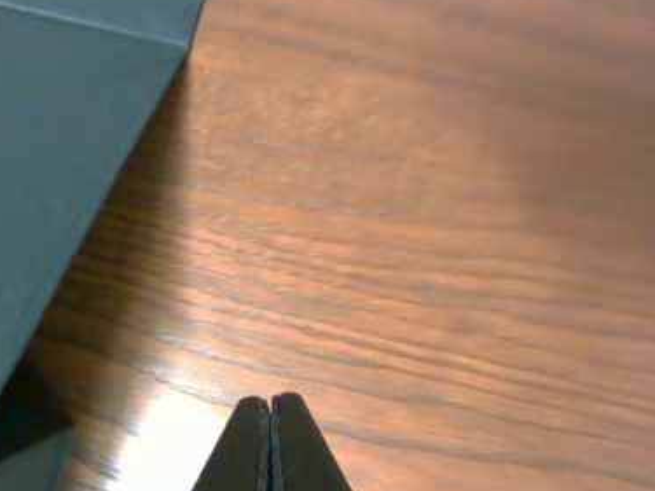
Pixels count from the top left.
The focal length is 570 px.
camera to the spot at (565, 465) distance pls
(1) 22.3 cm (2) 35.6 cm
1
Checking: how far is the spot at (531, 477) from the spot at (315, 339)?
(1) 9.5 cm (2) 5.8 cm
1
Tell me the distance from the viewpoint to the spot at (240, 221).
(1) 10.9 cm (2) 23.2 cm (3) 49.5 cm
2
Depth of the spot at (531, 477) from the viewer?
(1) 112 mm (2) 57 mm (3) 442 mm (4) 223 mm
4
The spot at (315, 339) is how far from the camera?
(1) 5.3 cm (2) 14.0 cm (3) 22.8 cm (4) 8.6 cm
3
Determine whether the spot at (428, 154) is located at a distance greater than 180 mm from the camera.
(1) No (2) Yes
2
